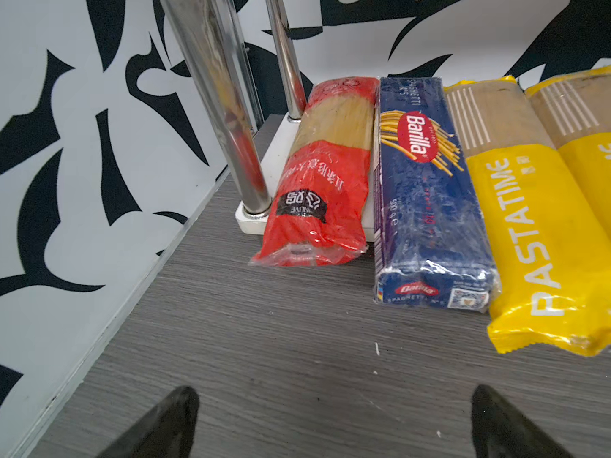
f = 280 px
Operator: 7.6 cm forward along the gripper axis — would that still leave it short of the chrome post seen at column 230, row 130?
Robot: yes
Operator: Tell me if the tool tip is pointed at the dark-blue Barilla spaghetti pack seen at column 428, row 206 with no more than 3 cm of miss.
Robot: no
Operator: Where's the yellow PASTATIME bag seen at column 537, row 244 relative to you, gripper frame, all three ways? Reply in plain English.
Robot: Estimate: 12.8 cm to the right, 1.0 cm up and 9.2 cm forward.
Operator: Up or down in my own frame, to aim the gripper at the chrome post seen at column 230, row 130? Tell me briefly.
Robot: It's up.
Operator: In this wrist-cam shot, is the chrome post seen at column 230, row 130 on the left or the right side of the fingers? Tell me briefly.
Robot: My answer: left.
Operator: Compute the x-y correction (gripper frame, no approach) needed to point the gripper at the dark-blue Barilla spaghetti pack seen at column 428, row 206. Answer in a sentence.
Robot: Move the gripper 6.6 cm to the right and 2.5 cm up.
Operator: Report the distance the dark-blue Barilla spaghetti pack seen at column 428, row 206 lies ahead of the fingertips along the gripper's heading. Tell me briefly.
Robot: 11.3 cm.
